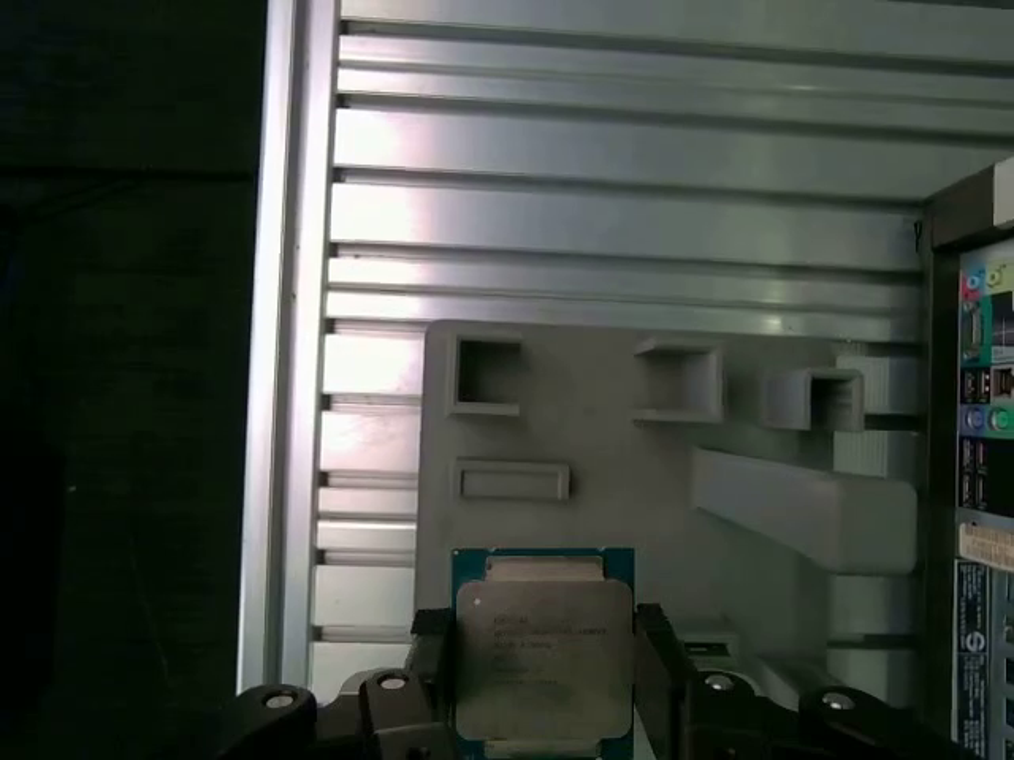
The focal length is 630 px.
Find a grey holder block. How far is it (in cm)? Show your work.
Position in the image: (804, 399)
Endpoints: (762, 397), (862, 400)
Span in the image = √((862 - 762)² + (400 - 397)²) = 100 px
Real span ≈ 4.7 cm
Distance = focal length × real span / span in the image = 630 × 4.7 / 100 = 29.6 cm
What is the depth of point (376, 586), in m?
0.33
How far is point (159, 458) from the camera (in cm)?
113.5
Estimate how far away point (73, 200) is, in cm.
113.2
